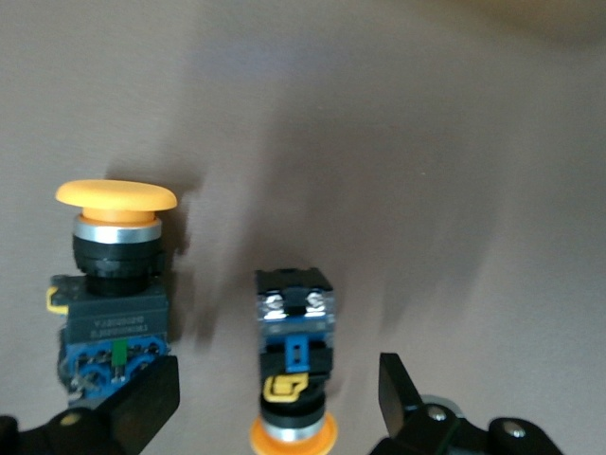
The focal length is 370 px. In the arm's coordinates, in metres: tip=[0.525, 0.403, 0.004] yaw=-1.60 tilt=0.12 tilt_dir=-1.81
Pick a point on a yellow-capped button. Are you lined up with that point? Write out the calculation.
Yellow-capped button: pixel (294, 369)
Going straight down, the gripper lands at: (281, 362)
Gap right in the picture ≈ 0.004 m
Gap up in the picture ≈ 0.013 m
Picture right, in the arm's axes = (cos(yaw), sin(yaw)) = (cos(-1.60), sin(-1.60)) = (-0.029, -1.000)
Picture up, in the arm's axes = (-sin(yaw), cos(yaw)) = (1.000, -0.029)
Move = gap right * picture right + gap up * picture up = 0.004 * (-0.029, -1.000) + 0.013 * (1.000, -0.029) = (0.013, -0.004) m
Target = tip + move = (0.525, 0.403) + (0.013, -0.004) = (0.538, 0.399) m
Length of the move = sqrt(0.013^2 + (-0.004)^2) = 0.014 m
Lined up (within 0.02 m)? 0.014 < 0.02, so yes
